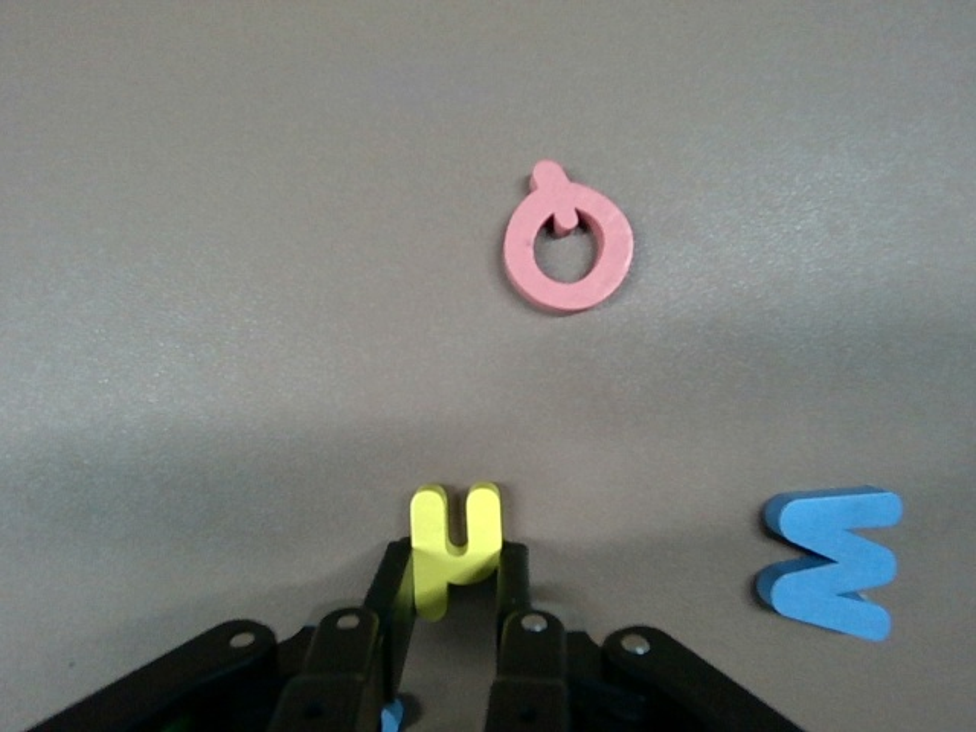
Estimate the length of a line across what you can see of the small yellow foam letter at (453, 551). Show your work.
True size: about 2.2 cm
Opposite edges: (414, 553), (500, 549)
Size in the image = sqrt((500 - 414)^2 + (553 - 549)^2) = 86 px
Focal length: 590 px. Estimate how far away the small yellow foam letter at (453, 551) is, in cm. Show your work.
Depth = focal length * true size / size in the image = 590 * 2.2 / 86 = 15.1 cm
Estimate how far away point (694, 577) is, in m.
0.159
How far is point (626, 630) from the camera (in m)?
0.114
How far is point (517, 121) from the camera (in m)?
0.158
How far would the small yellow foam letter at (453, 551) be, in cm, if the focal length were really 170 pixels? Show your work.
Depth = focal length * true size / size in the image = 170 * 2.2 / 86 = 4.3 cm
